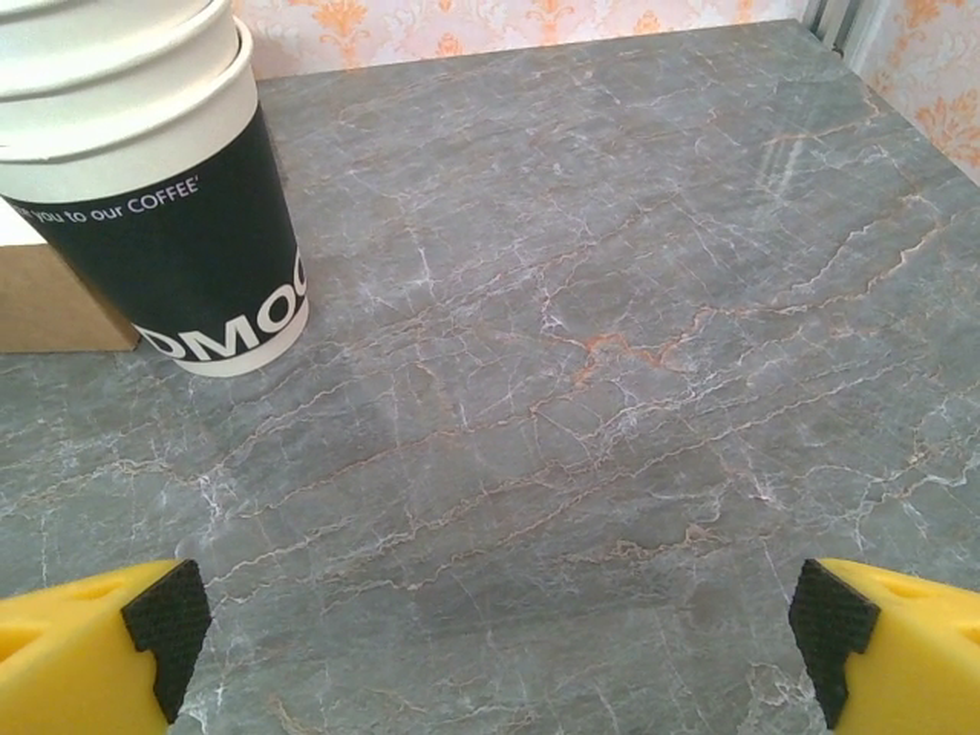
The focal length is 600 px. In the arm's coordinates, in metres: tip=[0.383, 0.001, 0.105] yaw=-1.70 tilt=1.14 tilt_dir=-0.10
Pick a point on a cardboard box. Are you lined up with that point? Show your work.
Cardboard box: at (52, 313)
Where the gripper would land if lowered vertically: (520, 699)
Offset right in the picture: about -0.176 m
Offset up in the picture: about 0.129 m
Picture right, in the arm's axes = (cos(yaw), sin(yaw)) = (cos(-1.70), sin(-1.70)) = (-0.129, -0.992)
Picture up, in the arm's axes = (-sin(yaw), cos(yaw)) = (0.992, -0.129)
Move = offset right * picture right + offset up * picture up = -0.176 * (-0.129, -0.992) + 0.129 * (0.992, -0.129) = (0.151, 0.158) m
New position = tip + move = (0.383, 0.001) + (0.151, 0.158) = (0.534, 0.159) m
Length of the move = sqrt(0.151^2 + 0.158^2) = 0.219 m
Lined up (within 0.02 m)? 0.219 >= 0.02, so no
